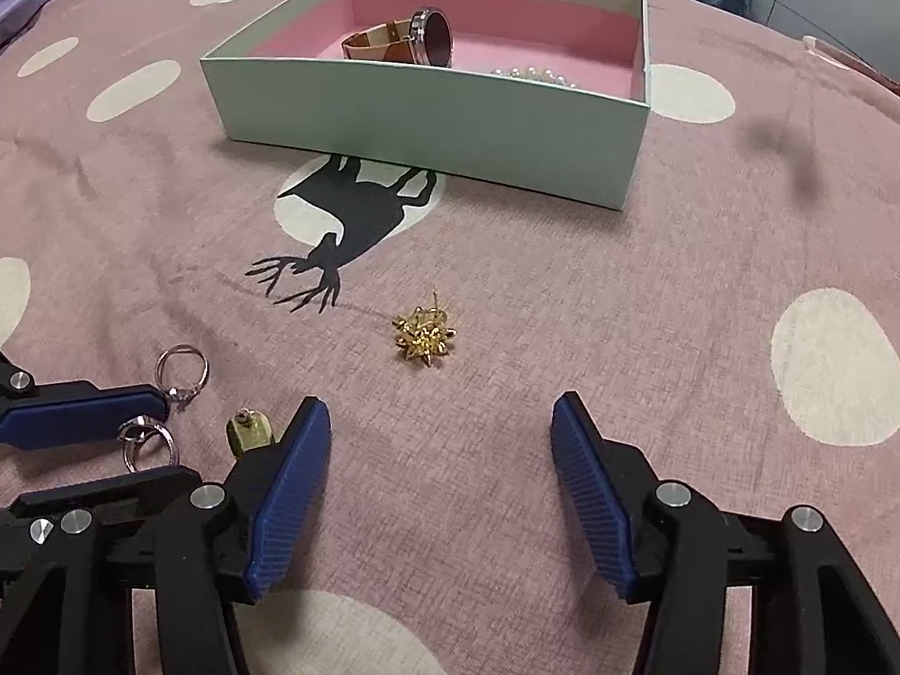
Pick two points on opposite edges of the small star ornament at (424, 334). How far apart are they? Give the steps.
Real size ≈ 1.6 cm
Edge pixels: (400, 350), (447, 319)
Size in pixels = √((447 − 400)² + (350 − 319)²) = 56 px
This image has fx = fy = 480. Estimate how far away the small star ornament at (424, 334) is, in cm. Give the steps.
Distance from the camera = focal length × real size / size in pixels = 480 × 1.6 / 56 = 13.7 cm
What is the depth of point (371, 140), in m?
0.19
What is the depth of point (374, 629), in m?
0.09
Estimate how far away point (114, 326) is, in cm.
14.3
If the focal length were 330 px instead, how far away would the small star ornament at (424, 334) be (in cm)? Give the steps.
Distance from the camera = focal length × real size / size in pixels = 330 × 1.6 / 56 = 9.4 cm
